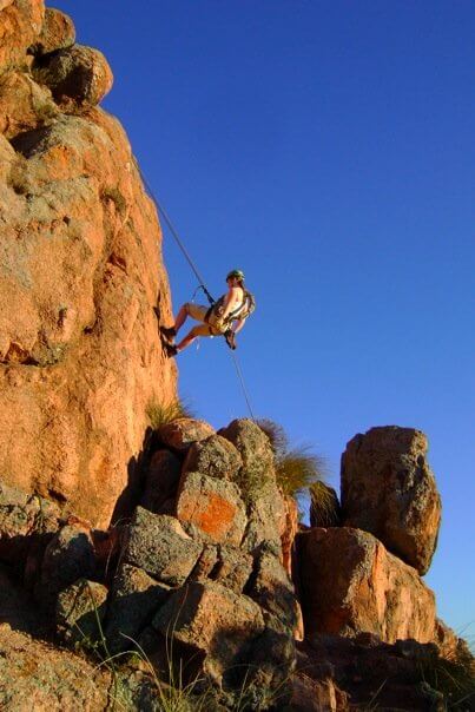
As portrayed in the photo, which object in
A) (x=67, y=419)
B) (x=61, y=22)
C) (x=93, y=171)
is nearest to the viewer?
(x=67, y=419)

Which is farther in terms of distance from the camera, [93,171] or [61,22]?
[61,22]

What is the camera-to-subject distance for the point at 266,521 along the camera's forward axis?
1247 centimetres

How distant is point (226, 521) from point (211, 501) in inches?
14.7

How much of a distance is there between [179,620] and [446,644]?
10647 mm

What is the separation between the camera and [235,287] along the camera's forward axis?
15.3 metres

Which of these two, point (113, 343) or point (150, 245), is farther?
point (150, 245)

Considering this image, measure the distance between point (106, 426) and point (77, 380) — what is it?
806 mm

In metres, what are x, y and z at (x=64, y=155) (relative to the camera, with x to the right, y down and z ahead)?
(-2.85, -3.31, 12.98)

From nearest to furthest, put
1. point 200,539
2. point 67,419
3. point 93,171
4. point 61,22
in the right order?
point 200,539, point 67,419, point 93,171, point 61,22

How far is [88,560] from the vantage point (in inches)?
336

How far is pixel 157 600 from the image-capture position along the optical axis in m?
8.16

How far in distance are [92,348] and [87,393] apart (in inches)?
31.6

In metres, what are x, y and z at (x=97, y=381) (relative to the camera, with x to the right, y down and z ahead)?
(-2.06, 0.37, 11.59)

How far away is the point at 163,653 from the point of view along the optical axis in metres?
7.78

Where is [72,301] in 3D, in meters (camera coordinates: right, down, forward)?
(-2.44, -0.81, 11.65)

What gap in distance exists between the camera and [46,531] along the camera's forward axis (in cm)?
895

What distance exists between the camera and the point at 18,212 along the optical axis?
37.4 feet

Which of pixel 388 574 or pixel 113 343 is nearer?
pixel 113 343

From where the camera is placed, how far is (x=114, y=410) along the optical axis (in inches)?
466

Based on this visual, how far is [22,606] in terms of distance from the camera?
26.8 ft

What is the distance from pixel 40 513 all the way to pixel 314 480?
7.34 meters

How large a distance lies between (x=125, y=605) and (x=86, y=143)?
8614 millimetres
